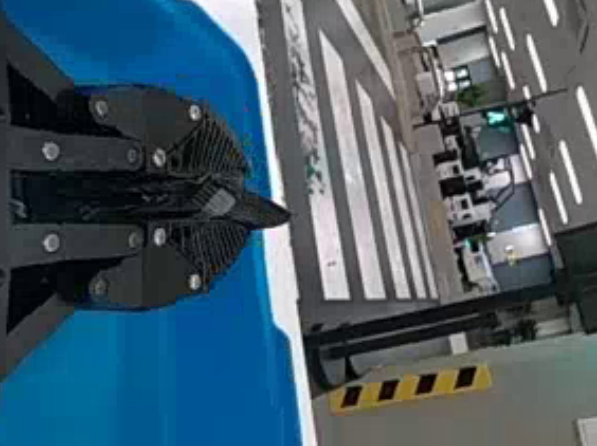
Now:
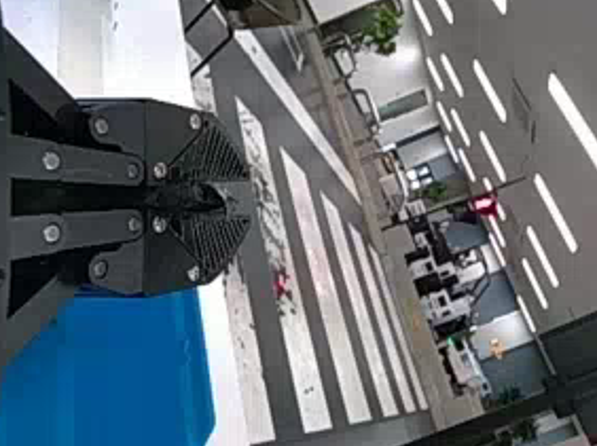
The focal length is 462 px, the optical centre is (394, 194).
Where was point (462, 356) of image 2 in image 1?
[476, 257]
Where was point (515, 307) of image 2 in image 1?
[535, 219]
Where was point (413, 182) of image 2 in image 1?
[450, 84]
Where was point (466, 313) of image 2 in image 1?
[486, 219]
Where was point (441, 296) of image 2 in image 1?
[464, 200]
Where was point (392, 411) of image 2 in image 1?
[405, 294]
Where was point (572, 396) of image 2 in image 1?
[575, 289]
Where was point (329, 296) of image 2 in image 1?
[356, 184]
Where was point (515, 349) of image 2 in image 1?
[528, 259]
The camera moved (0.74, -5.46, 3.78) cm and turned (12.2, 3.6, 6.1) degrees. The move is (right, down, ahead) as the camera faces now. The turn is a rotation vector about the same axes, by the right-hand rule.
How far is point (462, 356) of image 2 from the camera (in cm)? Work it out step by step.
Match in image 1: (476, 257)
Lens distortion: small
Corrected for the turn = (476, 257) rotated by (-12.2, -3.6, -6.1) degrees = (462, 352)
Disparity in y = 352 - 356 = -4 px, too small to triangulate
Estimated depth: about 880.1 cm
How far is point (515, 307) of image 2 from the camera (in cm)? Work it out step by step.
Match in image 1: (535, 219)
Lens distortion: small
Corrected for the turn = (535, 219) rotated by (-12.2, -3.6, -6.1) degrees = (515, 305)
Disparity in y = 305 - 307 = -2 px, too small to triangulate
Estimated depth: about 951.9 cm
